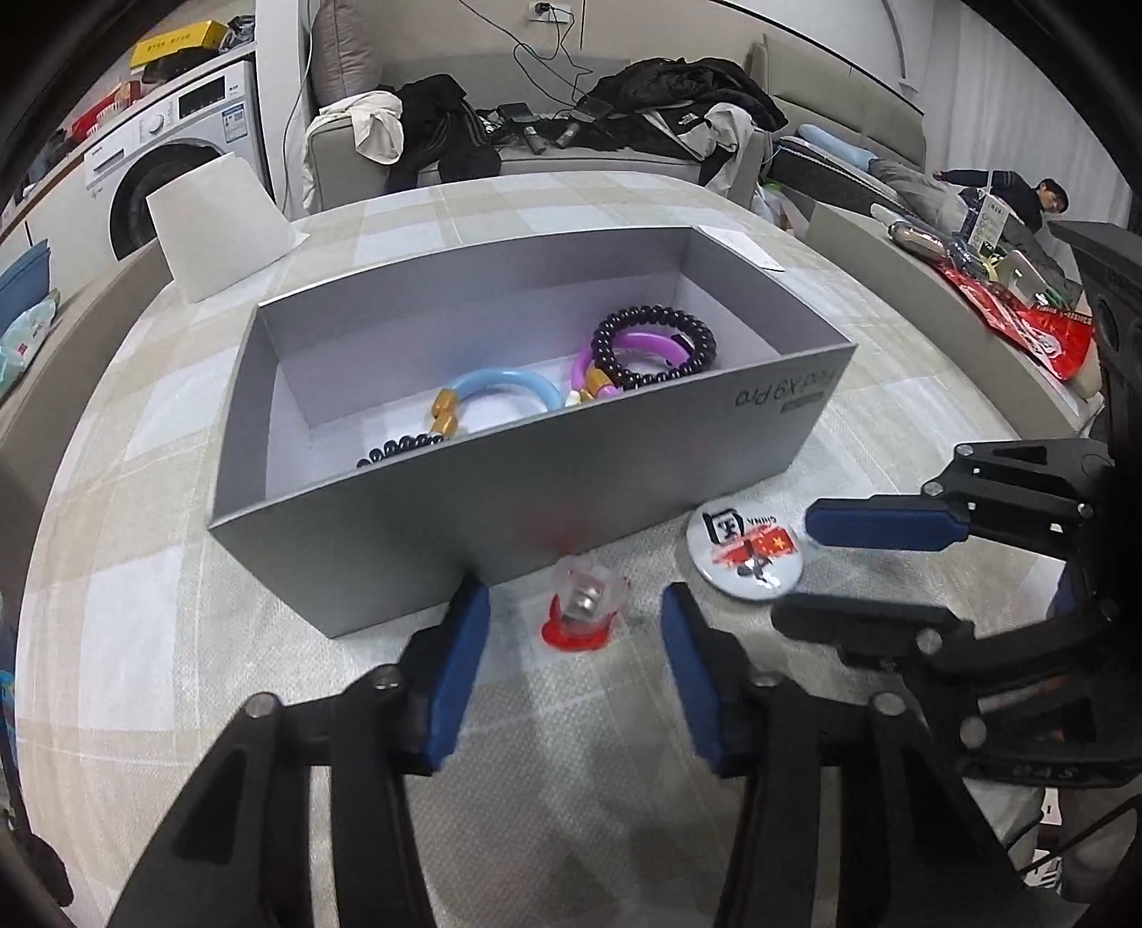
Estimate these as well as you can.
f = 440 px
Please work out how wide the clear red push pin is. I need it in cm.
My estimate is 1.8 centimetres.
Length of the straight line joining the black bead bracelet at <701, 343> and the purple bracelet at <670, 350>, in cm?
1.5 centimetres or so.
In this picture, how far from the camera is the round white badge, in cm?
12.9 centimetres, roughly.
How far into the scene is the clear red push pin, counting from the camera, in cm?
Approximately 11.4 centimetres.
